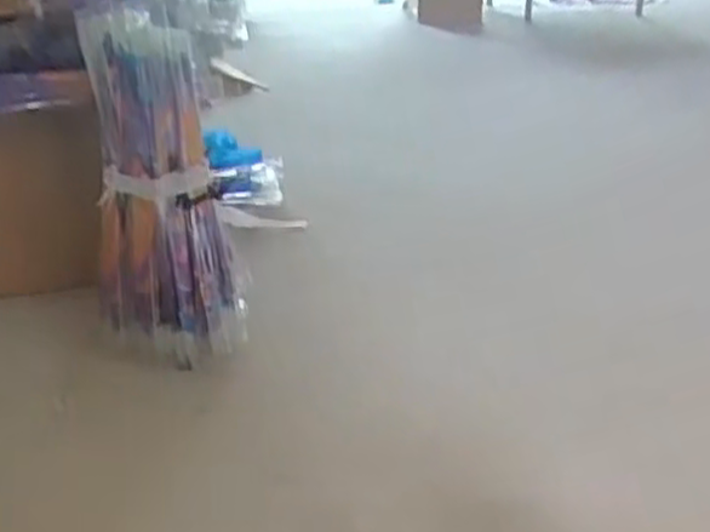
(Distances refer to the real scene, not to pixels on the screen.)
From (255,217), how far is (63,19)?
2.347 ft

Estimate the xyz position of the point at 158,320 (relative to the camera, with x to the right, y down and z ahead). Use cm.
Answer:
(-38.1, 10.6, 178.5)

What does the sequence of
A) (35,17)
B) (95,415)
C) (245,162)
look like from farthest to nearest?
(245,162) > (35,17) > (95,415)

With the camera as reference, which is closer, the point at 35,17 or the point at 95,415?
the point at 95,415

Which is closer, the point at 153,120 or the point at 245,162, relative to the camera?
the point at 153,120

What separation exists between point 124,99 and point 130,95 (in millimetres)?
17

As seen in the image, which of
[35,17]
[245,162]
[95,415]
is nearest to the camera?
[95,415]

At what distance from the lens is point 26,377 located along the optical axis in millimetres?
1735

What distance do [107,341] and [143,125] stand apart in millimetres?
442

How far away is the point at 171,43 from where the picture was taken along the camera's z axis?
1631mm

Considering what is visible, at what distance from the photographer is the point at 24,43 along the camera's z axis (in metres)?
1.862

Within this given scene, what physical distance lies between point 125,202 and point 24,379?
1.262 ft

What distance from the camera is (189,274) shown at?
174.4cm

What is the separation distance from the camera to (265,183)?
2481mm

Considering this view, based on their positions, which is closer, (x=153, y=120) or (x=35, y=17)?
(x=153, y=120)

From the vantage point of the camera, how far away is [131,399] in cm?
171.9

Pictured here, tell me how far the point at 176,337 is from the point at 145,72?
50.6cm

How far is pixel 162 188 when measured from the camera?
172.8 cm

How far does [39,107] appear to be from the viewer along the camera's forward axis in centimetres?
182.4

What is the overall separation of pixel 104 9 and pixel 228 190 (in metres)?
0.760

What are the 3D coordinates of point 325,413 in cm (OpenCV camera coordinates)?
(-6.0, 29.8, 186.4)

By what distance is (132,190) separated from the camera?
1.725 metres

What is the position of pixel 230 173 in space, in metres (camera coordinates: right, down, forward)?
(-0.331, -0.245, 2.473)
